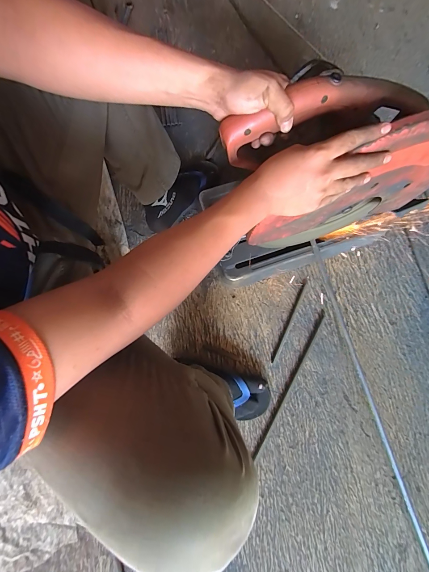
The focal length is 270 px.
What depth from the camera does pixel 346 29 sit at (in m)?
0.87

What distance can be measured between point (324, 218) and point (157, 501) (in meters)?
0.44

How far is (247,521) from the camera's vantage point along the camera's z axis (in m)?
0.21

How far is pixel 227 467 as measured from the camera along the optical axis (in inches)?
8.20

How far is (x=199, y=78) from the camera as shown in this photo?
0.997 ft

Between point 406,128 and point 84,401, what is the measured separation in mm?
441

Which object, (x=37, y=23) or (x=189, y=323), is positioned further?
(x=189, y=323)

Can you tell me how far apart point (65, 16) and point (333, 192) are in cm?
33.7

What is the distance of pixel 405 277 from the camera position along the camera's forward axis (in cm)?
71.1

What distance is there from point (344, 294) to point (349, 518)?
1.667 feet

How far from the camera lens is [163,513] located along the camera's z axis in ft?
0.61

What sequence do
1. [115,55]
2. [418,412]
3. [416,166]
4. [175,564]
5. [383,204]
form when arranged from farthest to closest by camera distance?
[418,412], [383,204], [416,166], [115,55], [175,564]

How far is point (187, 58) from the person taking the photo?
0.977 feet

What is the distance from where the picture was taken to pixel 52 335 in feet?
0.66

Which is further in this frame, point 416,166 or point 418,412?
point 418,412

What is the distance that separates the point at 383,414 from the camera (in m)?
0.64

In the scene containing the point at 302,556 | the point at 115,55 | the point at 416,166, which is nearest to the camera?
the point at 115,55

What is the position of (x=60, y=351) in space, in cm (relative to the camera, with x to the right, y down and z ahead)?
(-11.7, 5.0, 20.4)

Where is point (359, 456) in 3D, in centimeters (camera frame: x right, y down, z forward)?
(33.7, 39.5, 62.3)

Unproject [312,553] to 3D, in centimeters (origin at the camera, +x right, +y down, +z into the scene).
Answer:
(21.3, 58.1, 58.4)

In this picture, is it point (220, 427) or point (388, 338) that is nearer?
point (220, 427)

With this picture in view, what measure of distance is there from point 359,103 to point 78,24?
0.33m

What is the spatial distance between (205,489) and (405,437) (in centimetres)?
66.5
